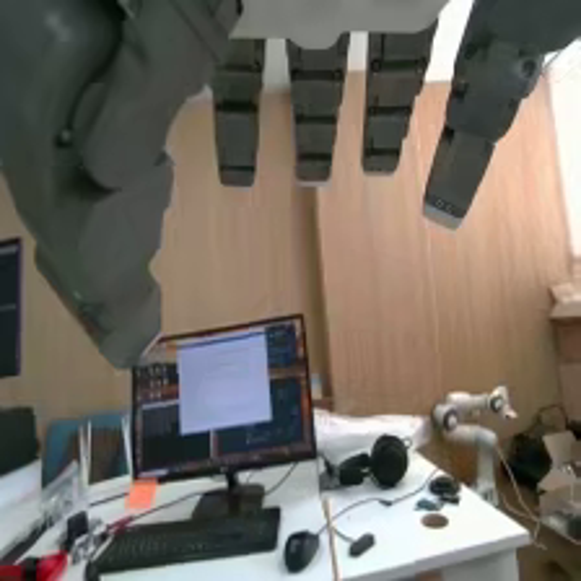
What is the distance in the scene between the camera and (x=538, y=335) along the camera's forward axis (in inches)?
108.30

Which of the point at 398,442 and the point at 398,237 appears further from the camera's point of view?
the point at 398,237

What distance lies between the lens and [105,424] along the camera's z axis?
7.406 ft

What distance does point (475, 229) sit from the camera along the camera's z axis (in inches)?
109.18

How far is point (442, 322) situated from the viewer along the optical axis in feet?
8.654

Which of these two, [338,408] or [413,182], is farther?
[413,182]

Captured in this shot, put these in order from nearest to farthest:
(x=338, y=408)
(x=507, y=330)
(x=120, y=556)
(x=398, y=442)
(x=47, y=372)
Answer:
(x=120, y=556) → (x=398, y=442) → (x=338, y=408) → (x=47, y=372) → (x=507, y=330)

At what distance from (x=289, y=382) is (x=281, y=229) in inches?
68.99

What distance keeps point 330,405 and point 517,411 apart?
1522 mm

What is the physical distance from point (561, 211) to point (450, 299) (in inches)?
46.57

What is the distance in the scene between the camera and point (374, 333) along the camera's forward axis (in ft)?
8.344

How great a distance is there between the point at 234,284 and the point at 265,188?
60.6cm

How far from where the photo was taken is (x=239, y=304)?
2629 mm

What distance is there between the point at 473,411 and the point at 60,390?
2803mm

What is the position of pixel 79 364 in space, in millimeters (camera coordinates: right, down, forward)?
(-1498, 395, 2458)

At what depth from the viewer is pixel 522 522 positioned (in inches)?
83.77

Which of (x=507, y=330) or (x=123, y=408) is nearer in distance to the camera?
(x=123, y=408)

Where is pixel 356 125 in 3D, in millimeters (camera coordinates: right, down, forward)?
(479, -946, 2722)

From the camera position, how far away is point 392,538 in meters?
0.755

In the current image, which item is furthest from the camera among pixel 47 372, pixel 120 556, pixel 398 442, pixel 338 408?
pixel 47 372

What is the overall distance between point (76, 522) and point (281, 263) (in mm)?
1904

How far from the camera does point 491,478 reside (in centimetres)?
228.5

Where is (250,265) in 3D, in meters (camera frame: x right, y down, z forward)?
(-0.327, -0.131, 2.660)
